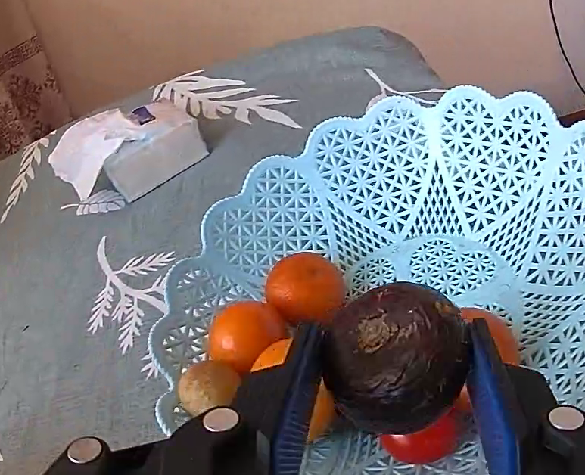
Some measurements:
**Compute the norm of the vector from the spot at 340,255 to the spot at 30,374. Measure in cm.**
23.9 cm.

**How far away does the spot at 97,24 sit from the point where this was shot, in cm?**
114.3 cm.

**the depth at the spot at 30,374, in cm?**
28.9 cm.

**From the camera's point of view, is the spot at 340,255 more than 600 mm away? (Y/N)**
N.

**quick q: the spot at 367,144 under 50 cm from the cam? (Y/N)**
Y.

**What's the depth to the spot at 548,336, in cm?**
16.0 cm.

